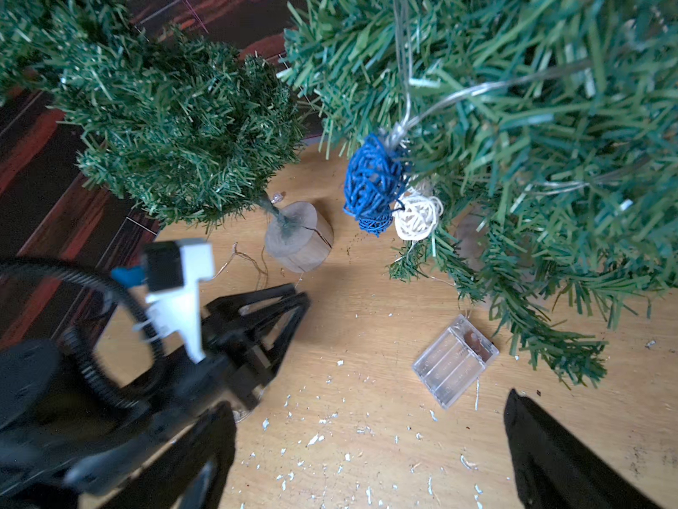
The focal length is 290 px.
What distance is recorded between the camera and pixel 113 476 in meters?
0.235

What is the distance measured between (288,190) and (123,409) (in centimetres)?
41.0

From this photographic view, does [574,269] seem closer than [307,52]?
No

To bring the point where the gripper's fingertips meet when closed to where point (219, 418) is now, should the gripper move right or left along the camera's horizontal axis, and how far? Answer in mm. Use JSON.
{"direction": "left", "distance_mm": 47}

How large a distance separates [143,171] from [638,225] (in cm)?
38.4

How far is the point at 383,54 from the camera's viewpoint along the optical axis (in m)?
0.110

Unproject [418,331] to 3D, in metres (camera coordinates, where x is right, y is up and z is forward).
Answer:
(0.095, -0.085, 0.329)

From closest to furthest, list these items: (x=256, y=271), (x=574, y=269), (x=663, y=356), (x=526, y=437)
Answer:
(x=526, y=437) < (x=574, y=269) < (x=663, y=356) < (x=256, y=271)

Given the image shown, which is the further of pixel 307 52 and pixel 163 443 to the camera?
pixel 163 443

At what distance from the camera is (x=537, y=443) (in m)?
0.075

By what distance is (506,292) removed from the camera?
0.172 meters

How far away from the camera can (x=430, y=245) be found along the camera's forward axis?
0.222 meters

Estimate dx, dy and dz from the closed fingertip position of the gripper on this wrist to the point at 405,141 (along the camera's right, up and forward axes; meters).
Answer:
(0.015, 0.089, 0.010)

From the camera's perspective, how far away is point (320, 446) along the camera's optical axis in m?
0.325

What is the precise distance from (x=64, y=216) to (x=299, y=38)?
759mm

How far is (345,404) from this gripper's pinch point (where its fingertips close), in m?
0.263

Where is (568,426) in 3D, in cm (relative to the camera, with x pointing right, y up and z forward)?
(20.2, -14.1, 23.0)

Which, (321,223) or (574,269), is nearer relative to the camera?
(574,269)

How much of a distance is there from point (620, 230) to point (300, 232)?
366 millimetres

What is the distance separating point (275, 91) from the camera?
1.043ft

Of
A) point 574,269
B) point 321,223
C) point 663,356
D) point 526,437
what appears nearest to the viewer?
point 526,437

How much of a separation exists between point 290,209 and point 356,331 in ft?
0.680

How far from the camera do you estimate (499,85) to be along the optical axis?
81 mm

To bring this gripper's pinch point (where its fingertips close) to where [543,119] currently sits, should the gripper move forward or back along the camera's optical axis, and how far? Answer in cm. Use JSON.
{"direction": "back", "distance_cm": 1.8}

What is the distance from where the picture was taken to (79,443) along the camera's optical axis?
0.207m

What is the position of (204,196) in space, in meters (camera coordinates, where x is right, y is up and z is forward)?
(-0.149, 0.061, 0.338)

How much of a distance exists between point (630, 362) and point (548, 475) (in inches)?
10.20
